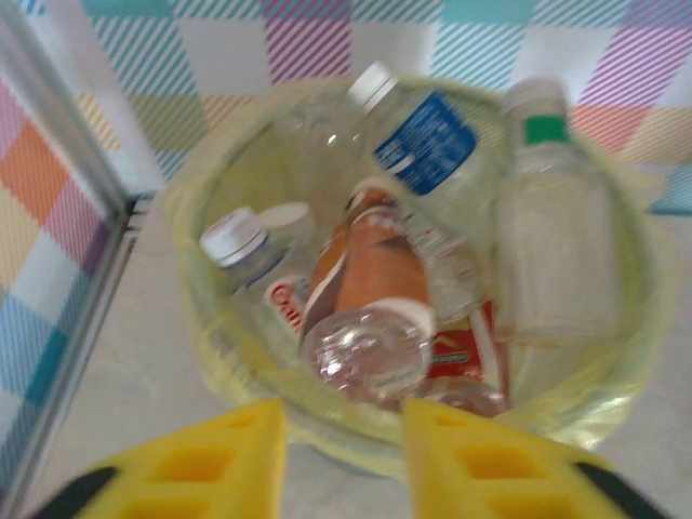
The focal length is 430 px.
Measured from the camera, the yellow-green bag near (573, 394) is 18.6 cm away.
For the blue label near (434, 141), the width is 5.6 cm.
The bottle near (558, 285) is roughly 6.1 cm across.
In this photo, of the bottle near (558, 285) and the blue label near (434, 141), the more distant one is the blue label.
